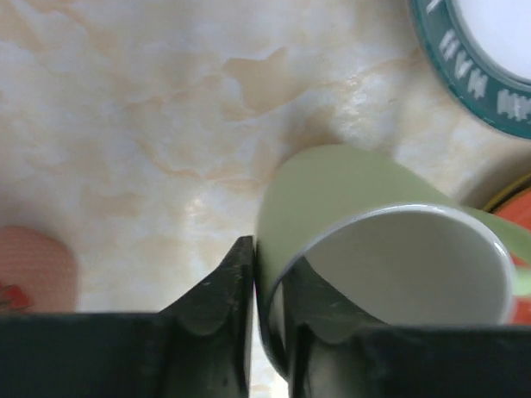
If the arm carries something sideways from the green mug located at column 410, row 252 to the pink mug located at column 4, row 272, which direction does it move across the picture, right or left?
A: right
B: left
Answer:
B
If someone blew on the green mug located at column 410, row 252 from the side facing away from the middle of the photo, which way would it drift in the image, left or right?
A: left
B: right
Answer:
A
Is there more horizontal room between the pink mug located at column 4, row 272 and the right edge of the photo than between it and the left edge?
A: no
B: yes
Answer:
B
